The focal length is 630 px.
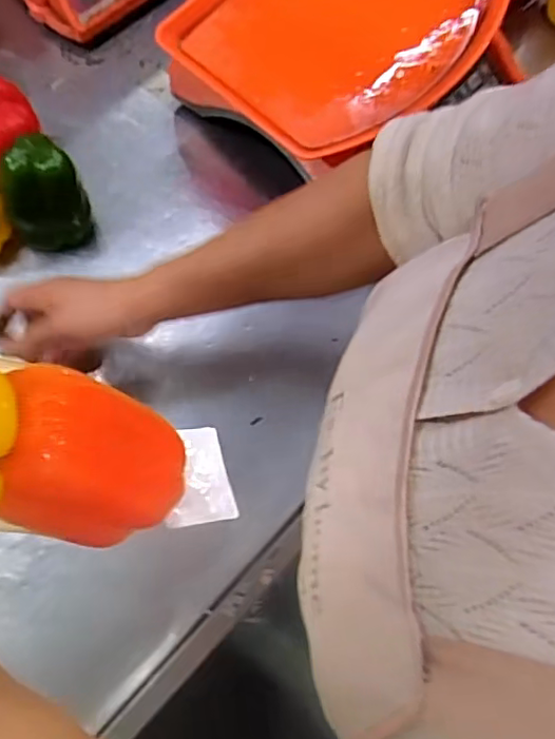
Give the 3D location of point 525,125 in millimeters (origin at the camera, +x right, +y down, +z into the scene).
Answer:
(118, -117, 314)

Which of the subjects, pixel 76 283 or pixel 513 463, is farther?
pixel 76 283

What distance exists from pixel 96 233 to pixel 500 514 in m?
0.510

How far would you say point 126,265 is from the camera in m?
0.619

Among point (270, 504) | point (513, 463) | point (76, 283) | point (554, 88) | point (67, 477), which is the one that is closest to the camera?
point (513, 463)

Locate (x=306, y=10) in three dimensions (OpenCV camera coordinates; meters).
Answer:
(0.025, -0.337, 0.592)

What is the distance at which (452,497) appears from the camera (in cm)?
24.3

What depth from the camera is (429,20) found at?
60.9 cm

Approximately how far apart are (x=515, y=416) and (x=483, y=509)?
1.38 inches

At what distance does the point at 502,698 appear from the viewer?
0.194 m

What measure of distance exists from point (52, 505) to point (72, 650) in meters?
0.333

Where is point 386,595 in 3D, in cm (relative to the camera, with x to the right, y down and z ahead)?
(4.2, 8.8, 25.0)

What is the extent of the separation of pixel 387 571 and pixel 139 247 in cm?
45.8

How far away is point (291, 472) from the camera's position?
576 millimetres

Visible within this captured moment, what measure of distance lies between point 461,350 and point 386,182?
171 mm

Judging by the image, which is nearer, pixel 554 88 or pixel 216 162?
pixel 554 88

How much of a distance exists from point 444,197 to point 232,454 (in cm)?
31.2

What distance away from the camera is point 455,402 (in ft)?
0.859

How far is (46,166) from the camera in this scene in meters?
0.525

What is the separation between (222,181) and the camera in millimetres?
651

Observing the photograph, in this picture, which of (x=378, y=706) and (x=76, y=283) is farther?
(x=76, y=283)

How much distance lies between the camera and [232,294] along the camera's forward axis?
47.3cm

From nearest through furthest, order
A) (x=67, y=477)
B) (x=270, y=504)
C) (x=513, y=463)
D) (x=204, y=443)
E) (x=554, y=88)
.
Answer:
1. (x=513, y=463)
2. (x=67, y=477)
3. (x=554, y=88)
4. (x=204, y=443)
5. (x=270, y=504)
